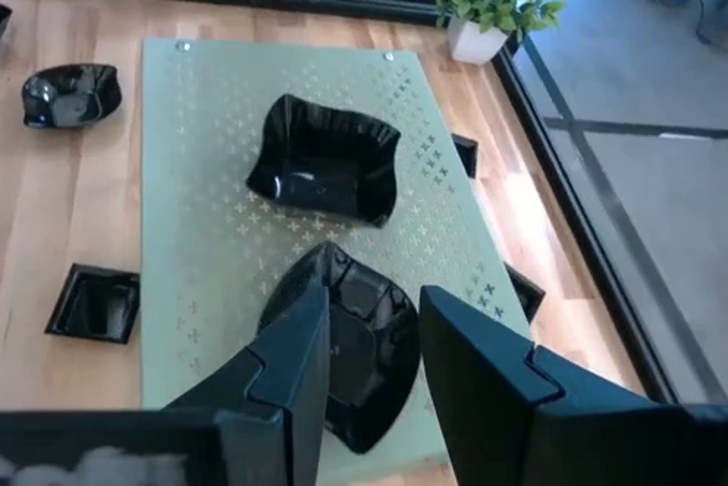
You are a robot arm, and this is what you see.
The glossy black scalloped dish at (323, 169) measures 84 millimeters across.
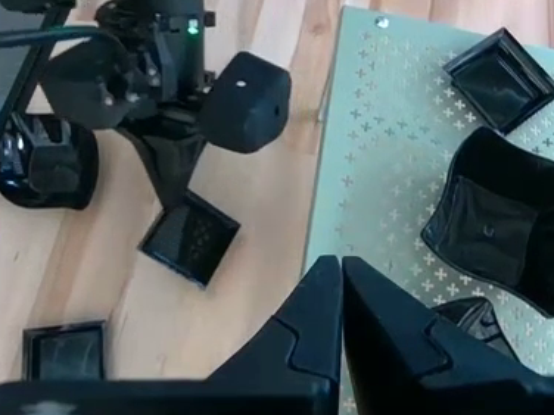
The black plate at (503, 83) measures 53 millimeters across.
